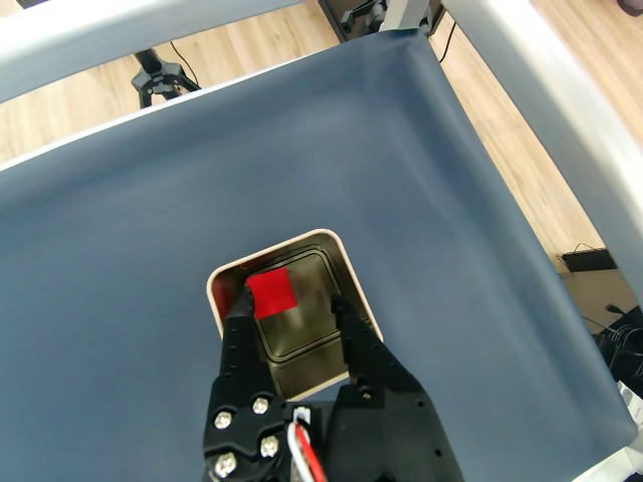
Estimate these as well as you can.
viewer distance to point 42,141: 100.3 cm.
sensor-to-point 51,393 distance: 19.6 cm.
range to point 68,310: 21.1 cm.
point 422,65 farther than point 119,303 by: 5.2 cm.
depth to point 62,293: 21.3 cm.
